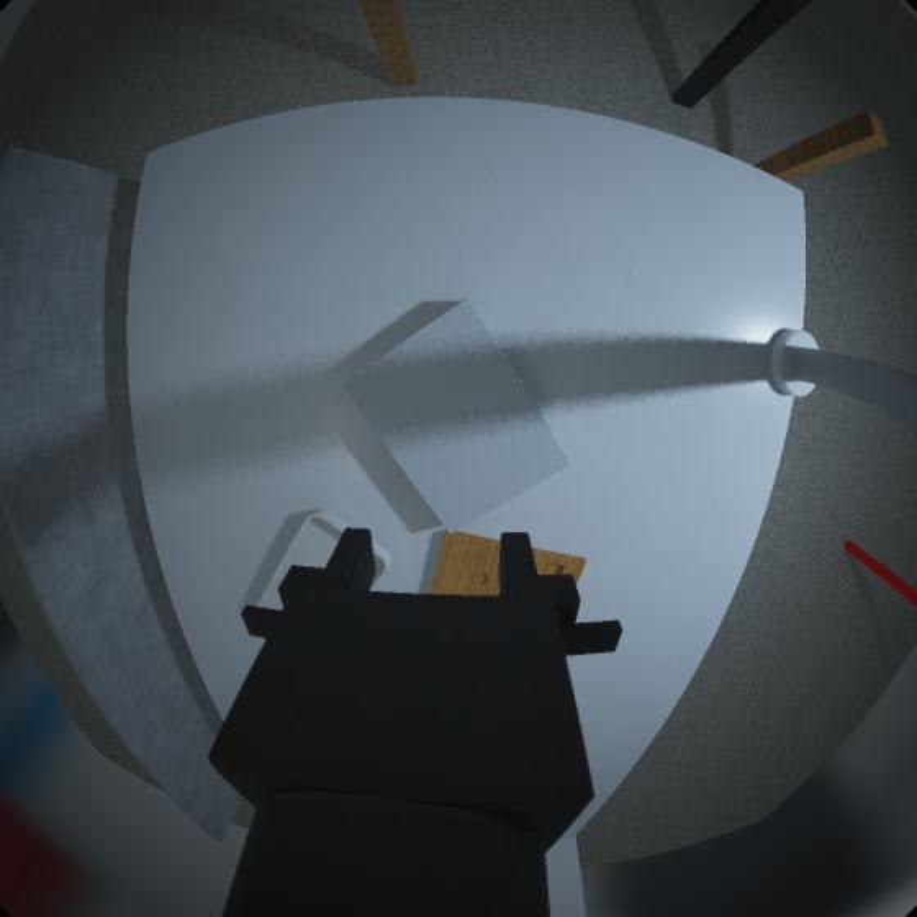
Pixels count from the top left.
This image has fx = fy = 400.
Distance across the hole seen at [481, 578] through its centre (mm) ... 19
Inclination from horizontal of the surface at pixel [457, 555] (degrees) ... 0
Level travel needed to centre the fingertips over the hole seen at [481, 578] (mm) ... 206
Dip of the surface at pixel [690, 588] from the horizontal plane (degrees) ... 0
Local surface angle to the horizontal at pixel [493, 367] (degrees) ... 0
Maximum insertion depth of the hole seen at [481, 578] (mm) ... 4
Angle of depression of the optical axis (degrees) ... 73
